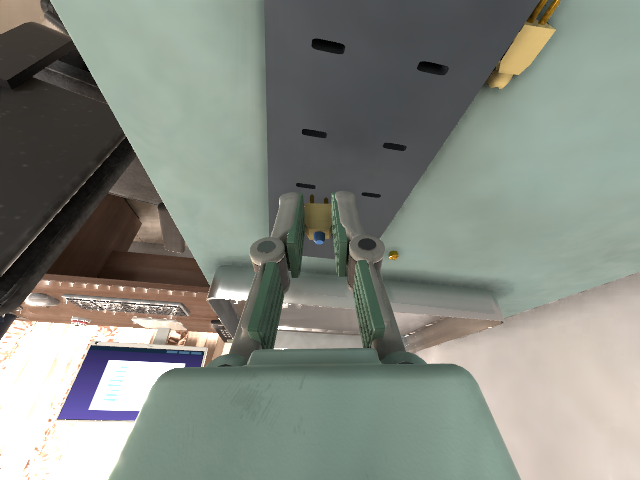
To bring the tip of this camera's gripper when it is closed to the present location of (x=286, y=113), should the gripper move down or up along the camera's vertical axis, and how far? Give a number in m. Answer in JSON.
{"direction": "up", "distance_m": 0.064}

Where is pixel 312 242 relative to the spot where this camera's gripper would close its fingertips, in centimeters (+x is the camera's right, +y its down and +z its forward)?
(-0.7, 1.1, 11.9)

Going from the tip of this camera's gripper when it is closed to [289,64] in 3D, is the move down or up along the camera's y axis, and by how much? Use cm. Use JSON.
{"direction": "up", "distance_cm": 7.7}

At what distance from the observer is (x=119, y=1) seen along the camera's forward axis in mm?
116

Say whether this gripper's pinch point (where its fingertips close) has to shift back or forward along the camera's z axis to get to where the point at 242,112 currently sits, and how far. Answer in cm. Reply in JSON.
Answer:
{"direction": "forward", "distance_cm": 2.3}

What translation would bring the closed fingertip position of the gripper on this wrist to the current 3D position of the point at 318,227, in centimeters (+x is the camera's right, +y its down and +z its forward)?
(0.0, 0.1, 0.6)

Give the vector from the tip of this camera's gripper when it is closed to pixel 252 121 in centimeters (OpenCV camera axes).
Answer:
(-4.4, -7.1, 2.8)

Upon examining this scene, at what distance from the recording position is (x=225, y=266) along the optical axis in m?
0.339

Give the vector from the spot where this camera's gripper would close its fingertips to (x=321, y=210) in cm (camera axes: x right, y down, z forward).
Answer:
(0.2, -0.9, 1.3)

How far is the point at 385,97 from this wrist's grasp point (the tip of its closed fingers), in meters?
0.077

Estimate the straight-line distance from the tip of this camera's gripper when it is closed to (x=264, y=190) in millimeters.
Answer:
102

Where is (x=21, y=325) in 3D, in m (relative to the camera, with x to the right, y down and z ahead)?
(-1.718, 0.492, 1.408)

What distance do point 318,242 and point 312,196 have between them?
0.112 ft

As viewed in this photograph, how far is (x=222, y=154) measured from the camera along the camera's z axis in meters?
0.187

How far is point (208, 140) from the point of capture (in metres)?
0.177

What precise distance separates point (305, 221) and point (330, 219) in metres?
0.015

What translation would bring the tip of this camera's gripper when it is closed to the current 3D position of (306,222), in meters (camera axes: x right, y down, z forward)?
(-0.007, -0.002, 0.008)

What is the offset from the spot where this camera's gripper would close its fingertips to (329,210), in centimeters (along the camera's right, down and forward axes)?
(0.7, -0.9, 1.3)

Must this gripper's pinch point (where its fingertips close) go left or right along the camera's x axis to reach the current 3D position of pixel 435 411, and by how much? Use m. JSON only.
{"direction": "right", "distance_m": 0.023}

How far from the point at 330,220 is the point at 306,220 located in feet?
0.047
